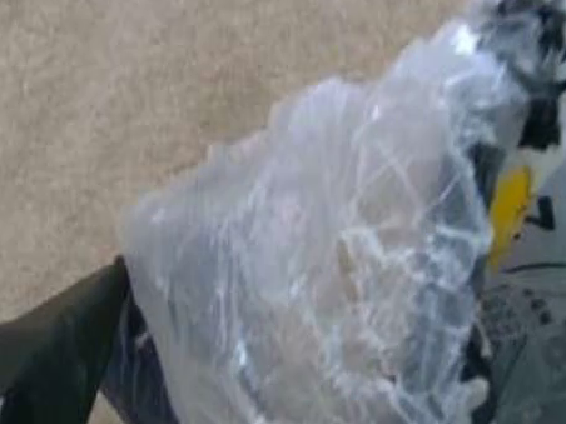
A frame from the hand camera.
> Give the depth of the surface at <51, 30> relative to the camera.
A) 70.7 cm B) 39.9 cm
B
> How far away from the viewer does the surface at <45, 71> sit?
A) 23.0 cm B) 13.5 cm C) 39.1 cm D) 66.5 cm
C
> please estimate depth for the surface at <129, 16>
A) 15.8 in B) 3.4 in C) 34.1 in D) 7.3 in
A
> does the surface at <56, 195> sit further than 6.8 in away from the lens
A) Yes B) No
A
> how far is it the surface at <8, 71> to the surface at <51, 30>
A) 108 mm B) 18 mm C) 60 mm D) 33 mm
D
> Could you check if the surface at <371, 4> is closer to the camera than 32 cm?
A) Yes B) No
B
